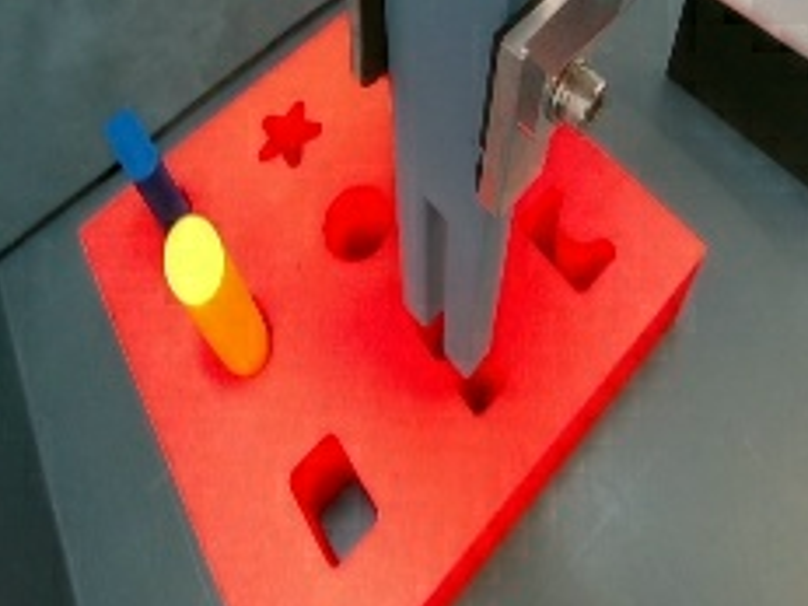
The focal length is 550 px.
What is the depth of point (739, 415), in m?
0.263
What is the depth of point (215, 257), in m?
0.219
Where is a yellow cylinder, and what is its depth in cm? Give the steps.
Location: (201, 271)
Edges: (191, 310), (243, 281)
Span in pixels = sqrt((243 - 191)^2 + (310 - 281)^2) = 60 px
Actual span ≈ 2.3 cm
Depth = focal length * actual span / span in pixels = 550 * 2.3 / 60 = 21.1 cm
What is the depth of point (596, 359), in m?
0.233
